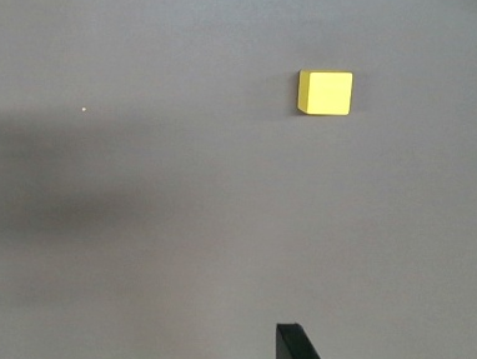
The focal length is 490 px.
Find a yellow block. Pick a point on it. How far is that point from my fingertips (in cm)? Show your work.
Where the fingertips would meet: at (134, 334), depth ≈ 16.4 cm
Yellow block: at (326, 90), depth ≈ 55.9 cm
Ahead = object depth - fingertip depth = 55.9 - 16.4 = 39.5 cm
Right of the fingertips ≈ 19.6 cm
Down from the fingertips ≈ -13.8 cm
Distance = sqrt(ahead^2 + right^2 + down^2) = sqrt(39.5^2 + 19.6^2 + (-13.8)^2) = 46.2 cm
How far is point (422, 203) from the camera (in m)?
0.637
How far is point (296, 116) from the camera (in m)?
0.614
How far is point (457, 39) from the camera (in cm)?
58.6
